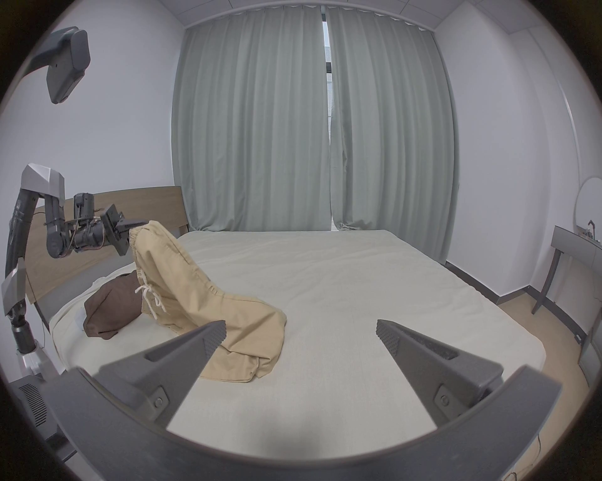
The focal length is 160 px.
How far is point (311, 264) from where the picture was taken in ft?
2.661

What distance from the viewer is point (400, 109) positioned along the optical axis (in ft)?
3.495

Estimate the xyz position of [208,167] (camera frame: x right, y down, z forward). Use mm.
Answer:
(-849, -683, 1311)

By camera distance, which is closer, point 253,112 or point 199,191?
point 253,112

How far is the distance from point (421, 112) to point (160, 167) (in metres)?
2.459

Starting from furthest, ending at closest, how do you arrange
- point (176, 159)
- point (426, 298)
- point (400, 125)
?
point (176, 159)
point (400, 125)
point (426, 298)

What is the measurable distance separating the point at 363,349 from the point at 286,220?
1.258 m

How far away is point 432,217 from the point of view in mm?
1334

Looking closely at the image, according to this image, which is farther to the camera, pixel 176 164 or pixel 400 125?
pixel 176 164

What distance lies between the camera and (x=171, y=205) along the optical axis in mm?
1227

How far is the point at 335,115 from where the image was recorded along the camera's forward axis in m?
1.138

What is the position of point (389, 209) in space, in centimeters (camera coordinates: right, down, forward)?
(83.2, -28.8, 138.9)

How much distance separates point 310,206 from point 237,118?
3.365 ft

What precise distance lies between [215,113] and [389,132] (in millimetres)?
1571

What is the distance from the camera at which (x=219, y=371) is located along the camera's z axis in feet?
0.937

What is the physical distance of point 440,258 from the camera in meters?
1.472

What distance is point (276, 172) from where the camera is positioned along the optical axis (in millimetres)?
1324

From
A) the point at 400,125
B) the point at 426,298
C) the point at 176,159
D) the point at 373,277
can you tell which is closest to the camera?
the point at 426,298

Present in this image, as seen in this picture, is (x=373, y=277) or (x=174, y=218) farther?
(x=174, y=218)

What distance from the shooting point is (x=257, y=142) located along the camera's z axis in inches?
48.72

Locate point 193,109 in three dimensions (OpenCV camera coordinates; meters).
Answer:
(-1.008, -1.240, 1.087)

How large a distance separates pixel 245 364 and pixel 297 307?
0.244 metres

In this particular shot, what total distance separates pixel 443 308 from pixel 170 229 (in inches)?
72.81
